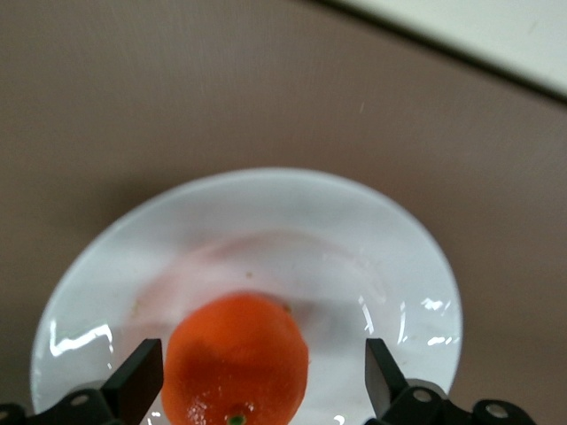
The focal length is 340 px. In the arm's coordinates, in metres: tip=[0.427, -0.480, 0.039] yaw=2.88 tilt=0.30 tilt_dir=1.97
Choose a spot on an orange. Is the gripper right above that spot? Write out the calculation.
Orange: at (236, 359)
Where the gripper would land: (264, 345)
Error right in the picture ≈ -0.014 m
Error up in the picture ≈ 0.001 m
Picture right, in the arm's axes = (cos(yaw), sin(yaw)) = (cos(2.88), sin(2.88)) = (-0.966, 0.259)
Picture up, in the arm's axes = (-sin(yaw), cos(yaw)) = (-0.259, -0.966)
Move = error right * picture right + error up * picture up = -0.014 * (-0.966, 0.259) + 0.001 * (-0.259, -0.966) = (0.013, -0.005) m
New position = tip + move = (0.427, -0.480) + (0.013, -0.005) = (0.440, -0.485) m
Length of the move = sqrt(0.013^2 + (-0.005)^2) = 0.014 m
Lined up (within 0.02 m)? 0.014 < 0.02, so yes
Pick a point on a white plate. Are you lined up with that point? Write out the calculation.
White plate: at (314, 239)
Where the gripper would land: (264, 345)
Error right in the picture ≈ 0.033 m
Error up in the picture ≈ 0.038 m
Picture right, in the arm's axes = (cos(yaw), sin(yaw)) = (cos(2.88), sin(2.88)) = (-0.966, 0.259)
Picture up, in the arm's axes = (-sin(yaw), cos(yaw)) = (-0.259, -0.966)
Move = error right * picture right + error up * picture up = 0.033 * (-0.966, 0.259) + 0.038 * (-0.259, -0.966) = (-0.042, -0.028) m
New position = tip + move = (0.427, -0.480) + (-0.042, -0.028) = (0.385, -0.508) m
Length of the move = sqrt((-0.042)^2 + (-0.028)^2) = 0.050 m
Lined up (within 0.02 m)? 0.050 >= 0.02, so no
